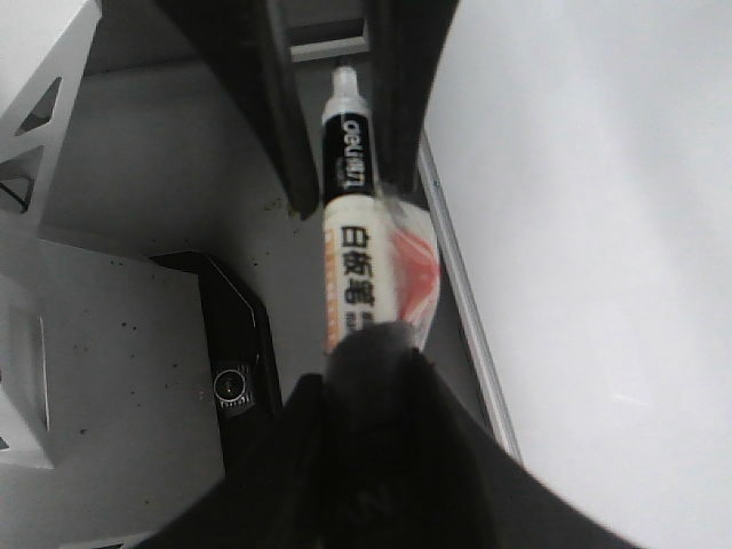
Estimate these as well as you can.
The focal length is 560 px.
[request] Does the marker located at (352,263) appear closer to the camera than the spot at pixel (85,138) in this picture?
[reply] yes
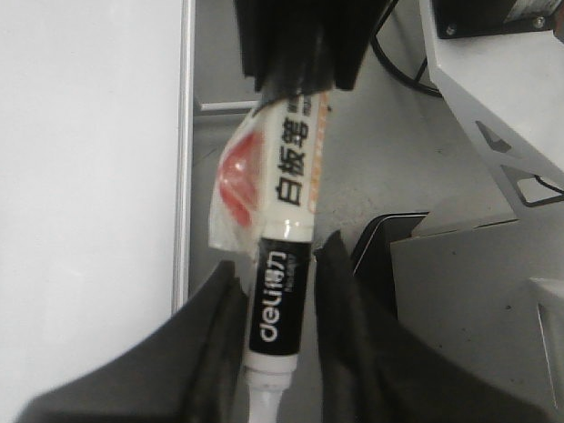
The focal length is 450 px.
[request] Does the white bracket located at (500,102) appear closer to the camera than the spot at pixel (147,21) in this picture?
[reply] yes
